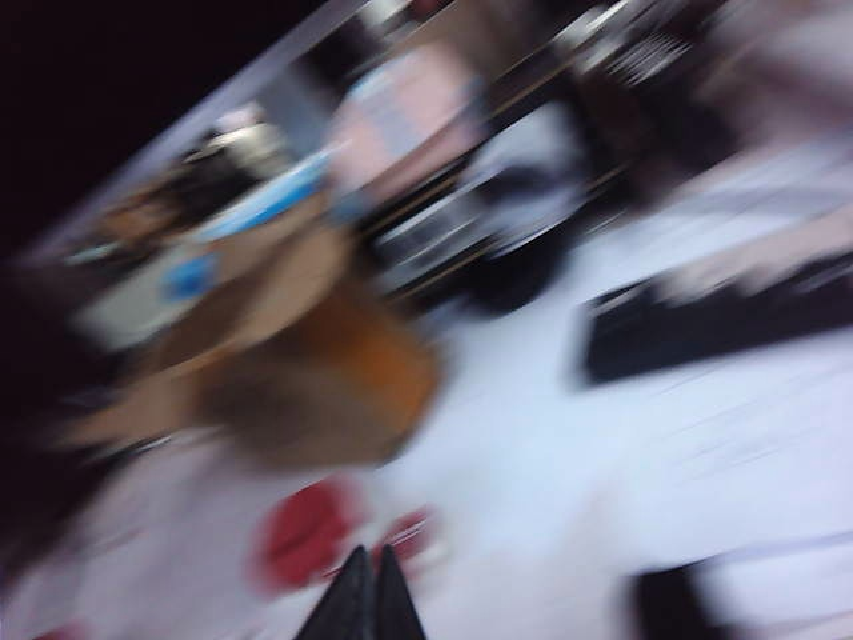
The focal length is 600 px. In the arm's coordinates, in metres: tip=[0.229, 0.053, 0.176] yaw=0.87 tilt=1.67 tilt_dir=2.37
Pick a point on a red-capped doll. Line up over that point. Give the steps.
Red-capped doll: at (305, 532)
Spot straight below the gripper: below the picture
Gap right in the picture ≈ -0.125 m
Gap up in the picture ≈ 0.148 m
Picture right, in the arm's axes = (cos(yaw), sin(yaw)) = (cos(0.87), sin(0.87)) = (0.645, 0.764)
Picture up, in the arm's axes = (-sin(yaw), cos(yaw)) = (-0.764, 0.645)
Move = gap right * picture right + gap up * picture up = -0.125 * (0.645, 0.764) + 0.148 * (-0.764, 0.645) = (-0.194, 0.000) m
Target = tip + move = (0.229, 0.053) + (-0.194, 0.000) = (0.035, 0.053) m
Distance to move = sqrt((-0.194)^2 + 0.000^2) = 0.194 m
Lined up before the move (within 0.02 m)? 0.194 >= 0.02, so no
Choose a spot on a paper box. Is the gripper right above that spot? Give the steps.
Paper box: at (320, 360)
Spot straight below the gripper: below the picture
Gap right in the picture ≈ -0.119 m
Gap up in the picture ≈ 0.263 m
Picture right, in the arm's axes = (cos(yaw), sin(yaw)) = (cos(0.87), sin(0.87)) = (0.645, 0.764)
Picture up, in the arm's axes = (-sin(yaw), cos(yaw)) = (-0.764, 0.645)
Move = gap right * picture right + gap up * picture up = -0.119 * (0.645, 0.764) + 0.263 * (-0.764, 0.645) = (-0.278, 0.079) m
Target = tip + move = (0.229, 0.053) + (-0.278, 0.079) = (-0.049, 0.132) m
Distance to move = sqrt((-0.278)^2 + 0.079^2) = 0.289 m
Lined up (within 0.02 m)? 0.289 >= 0.02, so no
